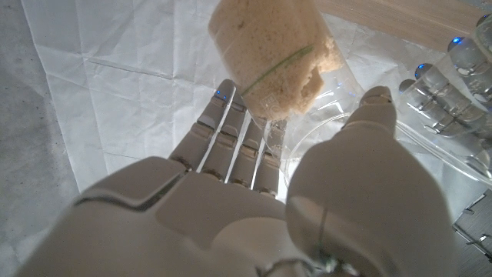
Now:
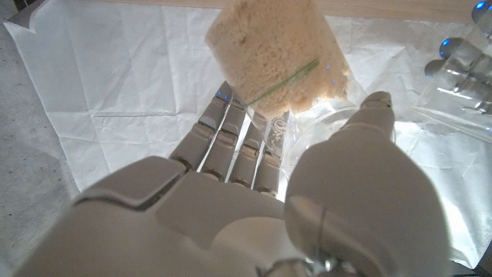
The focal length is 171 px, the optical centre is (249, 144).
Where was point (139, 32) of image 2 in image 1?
out of view
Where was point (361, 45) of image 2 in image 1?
[360, 54]
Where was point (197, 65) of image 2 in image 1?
[201, 34]
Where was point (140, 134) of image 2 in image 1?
[132, 90]
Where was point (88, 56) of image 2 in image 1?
out of view
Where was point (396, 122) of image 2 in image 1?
hidden
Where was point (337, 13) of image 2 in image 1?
[345, 16]
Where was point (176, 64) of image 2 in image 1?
[180, 27]
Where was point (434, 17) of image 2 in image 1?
[429, 43]
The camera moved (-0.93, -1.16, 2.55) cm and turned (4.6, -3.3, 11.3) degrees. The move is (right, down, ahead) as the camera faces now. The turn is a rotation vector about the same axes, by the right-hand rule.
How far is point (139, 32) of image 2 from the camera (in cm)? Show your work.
Match in image 1: out of view, so can't triangulate
Depth by eye ≈ 44.4 cm
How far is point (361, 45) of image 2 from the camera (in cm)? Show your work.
Match in image 1: (360, 54)
Lens distortion: small, but non-square pixels can throw off triangulation
Depth by eye ≈ 45.5 cm
